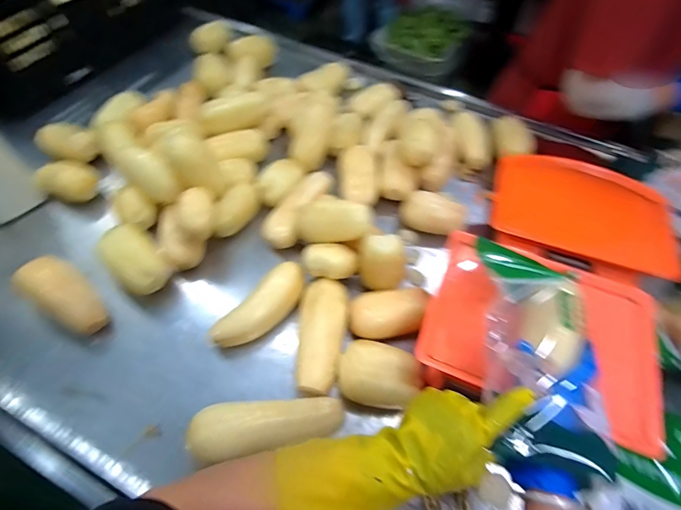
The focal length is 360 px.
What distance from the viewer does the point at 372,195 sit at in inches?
28.50

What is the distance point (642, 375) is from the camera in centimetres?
46.8

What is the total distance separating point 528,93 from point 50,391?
1086 mm

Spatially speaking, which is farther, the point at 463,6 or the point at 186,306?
the point at 463,6

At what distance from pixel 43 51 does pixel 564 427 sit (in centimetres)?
122.7

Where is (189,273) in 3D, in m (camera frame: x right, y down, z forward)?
(-0.276, 0.033, 0.664)

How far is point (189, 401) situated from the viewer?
0.553m

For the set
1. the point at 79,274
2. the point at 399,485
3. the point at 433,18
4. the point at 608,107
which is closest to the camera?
the point at 399,485

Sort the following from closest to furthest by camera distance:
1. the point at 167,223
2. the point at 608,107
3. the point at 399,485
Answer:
1. the point at 399,485
2. the point at 167,223
3. the point at 608,107

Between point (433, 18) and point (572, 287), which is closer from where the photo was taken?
point (572, 287)

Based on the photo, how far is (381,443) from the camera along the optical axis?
36.0 cm

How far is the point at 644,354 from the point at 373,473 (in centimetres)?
40.2

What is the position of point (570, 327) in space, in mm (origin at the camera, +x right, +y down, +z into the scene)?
(268, 85, 426)

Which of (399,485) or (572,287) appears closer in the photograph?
(399,485)

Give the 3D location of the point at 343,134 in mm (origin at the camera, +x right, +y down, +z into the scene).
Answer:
(6, -266, 805)

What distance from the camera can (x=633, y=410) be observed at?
456mm

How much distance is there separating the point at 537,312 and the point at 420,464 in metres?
0.246

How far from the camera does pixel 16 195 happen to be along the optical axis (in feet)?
2.253

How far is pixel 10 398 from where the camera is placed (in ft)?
1.762

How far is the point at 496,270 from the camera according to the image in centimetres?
47.8

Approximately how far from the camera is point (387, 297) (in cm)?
58.1

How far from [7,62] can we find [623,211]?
1.260 metres

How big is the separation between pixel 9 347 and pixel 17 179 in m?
0.311
